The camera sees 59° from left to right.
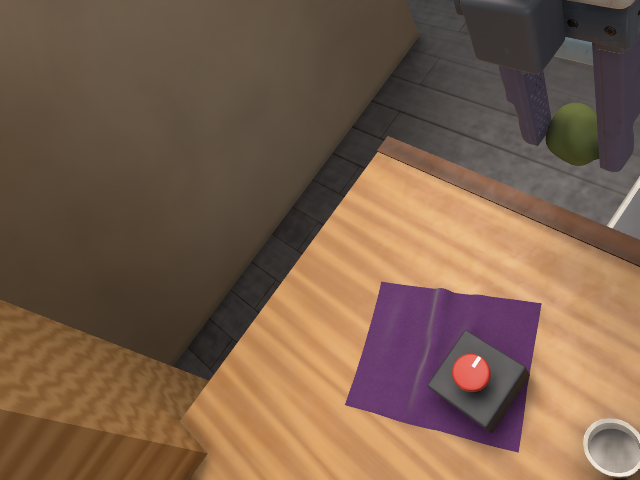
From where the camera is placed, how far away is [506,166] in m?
1.970

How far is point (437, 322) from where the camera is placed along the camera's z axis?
97.8 centimetres

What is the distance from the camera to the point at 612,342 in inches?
33.73

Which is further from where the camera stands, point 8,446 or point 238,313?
point 238,313

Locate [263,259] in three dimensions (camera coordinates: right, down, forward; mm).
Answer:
(-226, 78, 2267)

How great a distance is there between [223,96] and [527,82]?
1655 mm

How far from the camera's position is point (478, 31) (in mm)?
232

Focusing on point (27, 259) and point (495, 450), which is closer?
point (495, 450)

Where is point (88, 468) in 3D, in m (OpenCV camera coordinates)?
(-0.358, 0.353, 0.875)

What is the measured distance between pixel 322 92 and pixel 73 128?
3.120 feet

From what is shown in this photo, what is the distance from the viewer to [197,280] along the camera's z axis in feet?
6.976

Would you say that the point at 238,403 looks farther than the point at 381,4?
No

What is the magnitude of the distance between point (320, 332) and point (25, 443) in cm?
51.9

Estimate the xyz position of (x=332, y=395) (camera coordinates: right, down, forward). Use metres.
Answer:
(0.022, 0.280, 1.018)

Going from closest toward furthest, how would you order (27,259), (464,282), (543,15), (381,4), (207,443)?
(543,15)
(464,282)
(207,443)
(27,259)
(381,4)

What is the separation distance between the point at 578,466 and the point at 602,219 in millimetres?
1133

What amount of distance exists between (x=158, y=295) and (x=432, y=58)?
4.724 ft

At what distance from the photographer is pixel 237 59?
6.004 ft

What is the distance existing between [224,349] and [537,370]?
147.1cm

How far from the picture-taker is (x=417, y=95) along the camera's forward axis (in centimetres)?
228.4

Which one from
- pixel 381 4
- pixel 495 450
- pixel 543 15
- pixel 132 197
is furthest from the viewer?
pixel 381 4

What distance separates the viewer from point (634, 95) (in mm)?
267

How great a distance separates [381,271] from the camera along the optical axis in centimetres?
108.4
